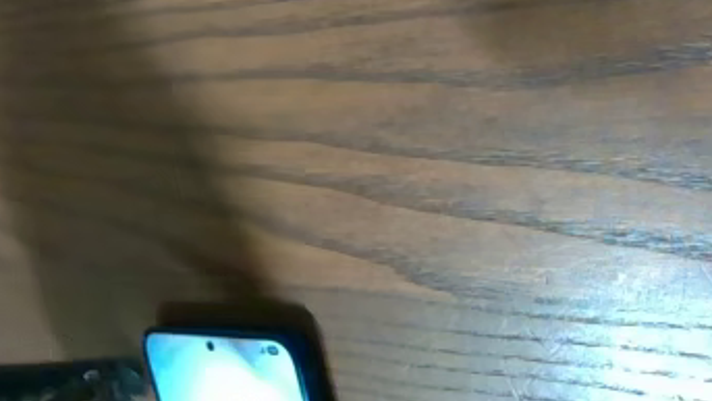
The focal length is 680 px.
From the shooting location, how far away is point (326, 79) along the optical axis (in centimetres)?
17.4

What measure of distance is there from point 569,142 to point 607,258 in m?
0.027

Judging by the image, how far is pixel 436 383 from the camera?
17.7 cm

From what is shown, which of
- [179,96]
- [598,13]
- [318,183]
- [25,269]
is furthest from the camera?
[25,269]

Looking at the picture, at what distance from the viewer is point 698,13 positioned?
11.9 cm

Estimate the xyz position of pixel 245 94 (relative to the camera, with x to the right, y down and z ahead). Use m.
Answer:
(-0.030, -0.030, 0.192)

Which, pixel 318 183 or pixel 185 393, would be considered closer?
pixel 318 183

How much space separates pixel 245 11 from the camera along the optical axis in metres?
0.184

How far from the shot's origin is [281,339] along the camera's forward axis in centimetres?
19.8

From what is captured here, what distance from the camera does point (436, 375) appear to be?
6.96 inches

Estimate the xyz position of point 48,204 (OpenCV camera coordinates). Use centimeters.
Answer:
(-11.4, 0.1, 26.6)

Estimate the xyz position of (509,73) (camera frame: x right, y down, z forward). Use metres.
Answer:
(0.034, -0.028, 0.144)

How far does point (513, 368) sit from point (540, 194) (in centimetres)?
4.5

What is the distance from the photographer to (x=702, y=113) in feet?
0.401

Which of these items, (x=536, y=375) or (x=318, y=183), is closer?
(x=536, y=375)

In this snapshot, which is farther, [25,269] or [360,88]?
[25,269]

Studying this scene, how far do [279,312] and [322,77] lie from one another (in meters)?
0.074

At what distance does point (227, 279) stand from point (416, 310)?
6.9cm

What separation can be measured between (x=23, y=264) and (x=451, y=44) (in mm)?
216

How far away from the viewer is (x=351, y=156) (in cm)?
17.5

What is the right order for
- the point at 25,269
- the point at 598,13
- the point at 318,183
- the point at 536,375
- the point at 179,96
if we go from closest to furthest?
the point at 598,13, the point at 536,375, the point at 318,183, the point at 179,96, the point at 25,269

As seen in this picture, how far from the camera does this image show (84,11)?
22.6 centimetres

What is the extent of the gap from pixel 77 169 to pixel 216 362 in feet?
0.293
